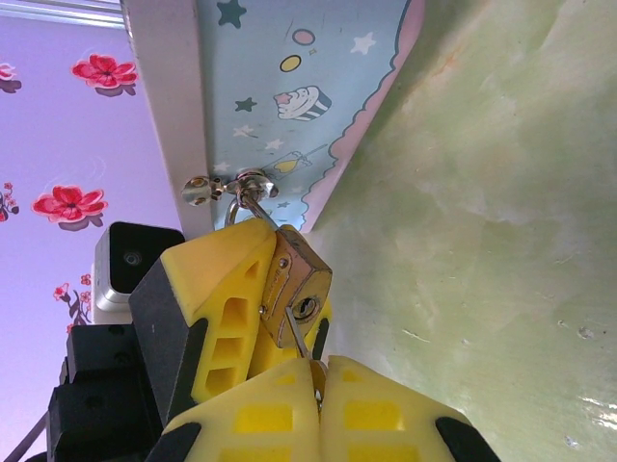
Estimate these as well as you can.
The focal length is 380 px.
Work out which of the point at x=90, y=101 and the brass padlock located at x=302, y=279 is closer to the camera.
Should be the brass padlock located at x=302, y=279.
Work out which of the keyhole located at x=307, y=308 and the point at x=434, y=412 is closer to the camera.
Should be the point at x=434, y=412.
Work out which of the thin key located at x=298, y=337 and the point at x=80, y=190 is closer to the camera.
Should be the thin key located at x=298, y=337.
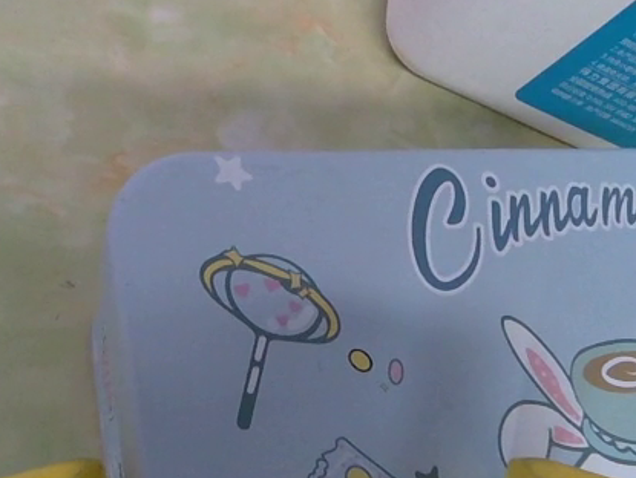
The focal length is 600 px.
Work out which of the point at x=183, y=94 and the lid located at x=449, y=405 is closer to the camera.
Should be the lid located at x=449, y=405.
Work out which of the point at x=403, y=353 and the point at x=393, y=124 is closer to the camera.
Should be the point at x=403, y=353.
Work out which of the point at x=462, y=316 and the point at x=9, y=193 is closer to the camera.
Should be the point at x=462, y=316.
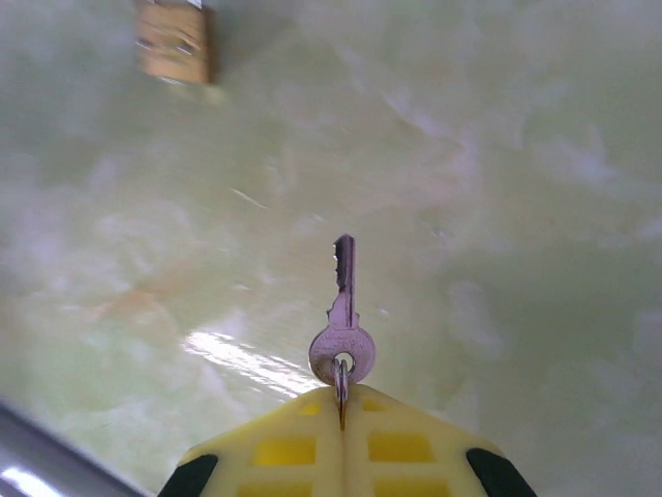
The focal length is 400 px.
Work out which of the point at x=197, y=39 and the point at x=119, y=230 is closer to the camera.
Should be the point at x=197, y=39.
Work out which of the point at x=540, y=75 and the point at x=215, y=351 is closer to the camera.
Should be the point at x=540, y=75.
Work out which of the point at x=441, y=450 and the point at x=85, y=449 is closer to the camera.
Should be the point at x=441, y=450.
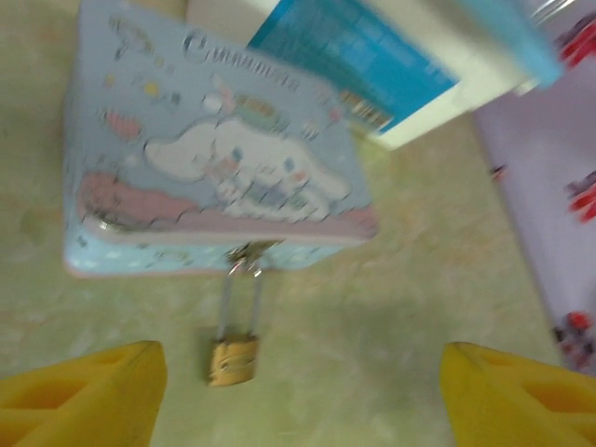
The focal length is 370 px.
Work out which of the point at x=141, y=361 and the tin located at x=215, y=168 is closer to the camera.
Should be the point at x=141, y=361.
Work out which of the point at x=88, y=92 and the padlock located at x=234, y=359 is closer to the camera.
Should be the point at x=88, y=92.
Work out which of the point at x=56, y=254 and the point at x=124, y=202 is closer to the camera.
Should be the point at x=124, y=202.
